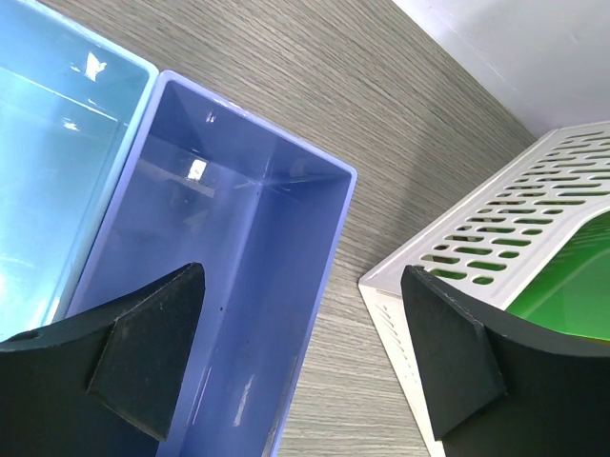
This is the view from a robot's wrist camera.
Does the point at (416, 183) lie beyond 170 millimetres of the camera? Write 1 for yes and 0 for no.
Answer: 1
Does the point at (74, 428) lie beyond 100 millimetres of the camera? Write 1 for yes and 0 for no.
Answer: 0
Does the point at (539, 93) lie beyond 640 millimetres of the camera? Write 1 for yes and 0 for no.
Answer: 0
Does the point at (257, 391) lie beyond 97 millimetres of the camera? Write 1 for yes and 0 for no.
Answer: 1
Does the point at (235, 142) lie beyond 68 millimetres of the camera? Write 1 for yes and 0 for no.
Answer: 1
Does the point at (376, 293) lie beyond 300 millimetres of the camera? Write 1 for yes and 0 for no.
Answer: 0
